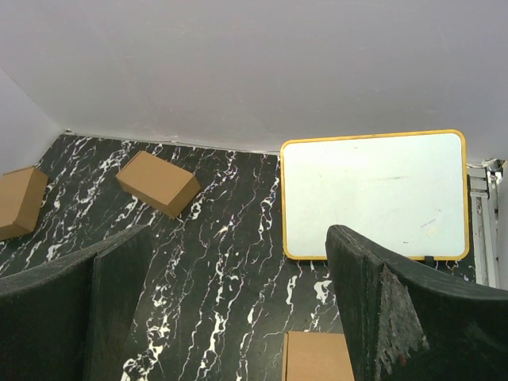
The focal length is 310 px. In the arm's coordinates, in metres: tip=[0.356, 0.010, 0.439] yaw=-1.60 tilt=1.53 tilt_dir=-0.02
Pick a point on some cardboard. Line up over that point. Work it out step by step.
Cardboard: at (314, 356)
Spot straight below the gripper: (303, 361)
Gap right in the image ≈ 0.017 m
Gap up in the image ≈ 0.004 m
Image right, in the arm's axes = (cos(yaw), sin(yaw)) = (cos(-1.60), sin(-1.60)) = (-0.029, -1.000)
Image up, in the arm's axes = (-sin(yaw), cos(yaw)) = (1.000, -0.029)
Move = gap right * image right + gap up * image up = 0.017 * (-0.029, -1.000) + 0.004 * (1.000, -0.029) = (0.004, -0.017) m
New position = tip + move = (0.356, 0.010) + (0.004, -0.017) = (0.360, -0.007) m
Distance to move = sqrt(0.004^2 + (-0.017)^2) = 0.017 m
Lined up before the move (within 0.02 m)? 0.017 < 0.02, so yes
